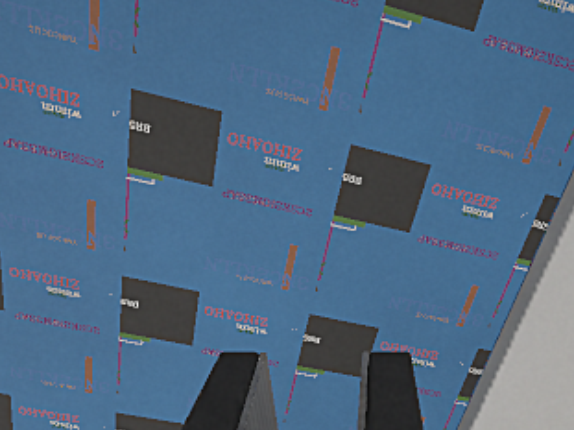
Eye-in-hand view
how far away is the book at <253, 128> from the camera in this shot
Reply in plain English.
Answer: Along the camera's viewing axis, the book at <253, 128> is 0.167 m out.
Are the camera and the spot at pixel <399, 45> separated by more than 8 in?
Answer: No
